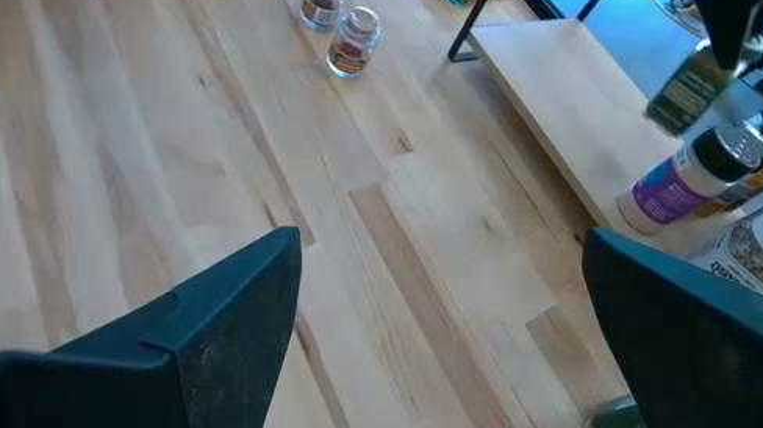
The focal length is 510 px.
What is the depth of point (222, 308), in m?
0.070
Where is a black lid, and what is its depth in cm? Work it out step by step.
Position in the image: (726, 146)
Edge pixels: (713, 128), (743, 173)
Apparent size = √((743 - 713)² + (173 - 128)²) = 54 px
True size ≈ 4.1 cm
Distance from the camera = focal length × true size / apparent size = 510 × 4.1 / 54 = 38.7 cm
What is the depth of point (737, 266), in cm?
37.2
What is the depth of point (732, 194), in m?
0.462
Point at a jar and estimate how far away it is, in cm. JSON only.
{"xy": [322, 2], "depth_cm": 51.2}
